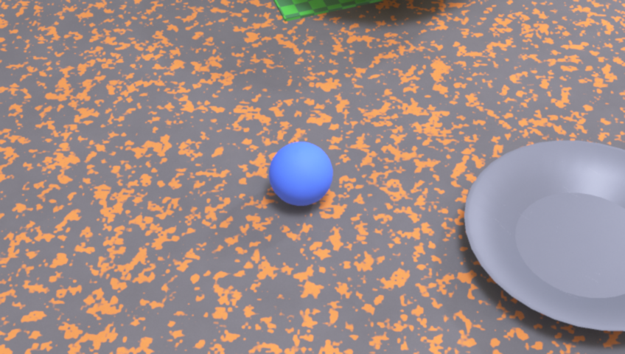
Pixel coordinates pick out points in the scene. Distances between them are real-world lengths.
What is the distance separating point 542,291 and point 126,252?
24.5 centimetres

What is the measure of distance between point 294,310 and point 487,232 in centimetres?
12.3

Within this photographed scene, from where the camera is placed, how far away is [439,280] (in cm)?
51.1

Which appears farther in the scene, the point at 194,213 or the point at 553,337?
the point at 194,213

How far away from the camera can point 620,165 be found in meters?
0.553

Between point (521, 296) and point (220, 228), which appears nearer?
point (521, 296)

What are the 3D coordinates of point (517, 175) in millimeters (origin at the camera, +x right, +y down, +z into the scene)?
(129, -1, 551)

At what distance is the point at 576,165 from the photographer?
21.95 inches

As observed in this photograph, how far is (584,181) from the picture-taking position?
21.81 inches

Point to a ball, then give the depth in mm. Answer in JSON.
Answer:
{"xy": [301, 173], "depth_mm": 525}

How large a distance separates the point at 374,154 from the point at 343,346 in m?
0.152

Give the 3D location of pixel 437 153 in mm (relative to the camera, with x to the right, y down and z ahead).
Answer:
(83, -16, 584)

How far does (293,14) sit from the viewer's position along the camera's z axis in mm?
690

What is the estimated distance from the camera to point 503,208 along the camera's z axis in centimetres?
53.7

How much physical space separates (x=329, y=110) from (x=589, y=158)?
0.585ft

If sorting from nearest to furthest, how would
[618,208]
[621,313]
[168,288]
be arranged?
[621,313] → [168,288] → [618,208]

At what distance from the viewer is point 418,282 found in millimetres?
511

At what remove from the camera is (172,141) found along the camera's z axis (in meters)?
0.596
